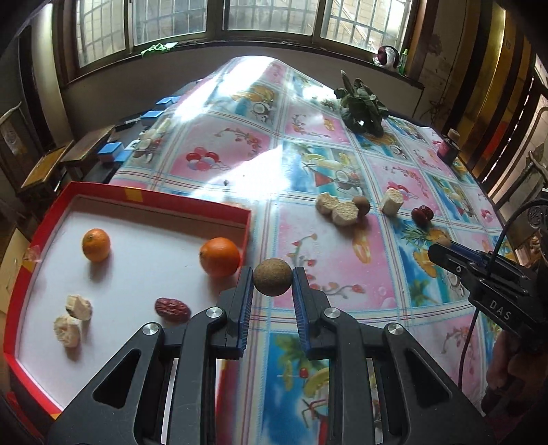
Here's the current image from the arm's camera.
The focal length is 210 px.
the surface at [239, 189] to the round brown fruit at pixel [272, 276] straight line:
6.6 inches.
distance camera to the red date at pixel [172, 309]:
5.5 inches.
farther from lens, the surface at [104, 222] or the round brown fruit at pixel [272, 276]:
The surface at [104, 222].
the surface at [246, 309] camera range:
3.4 inches.
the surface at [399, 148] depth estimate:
15.2 inches.
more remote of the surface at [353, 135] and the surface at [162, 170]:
The surface at [353, 135].
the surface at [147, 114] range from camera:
12.3 inches.
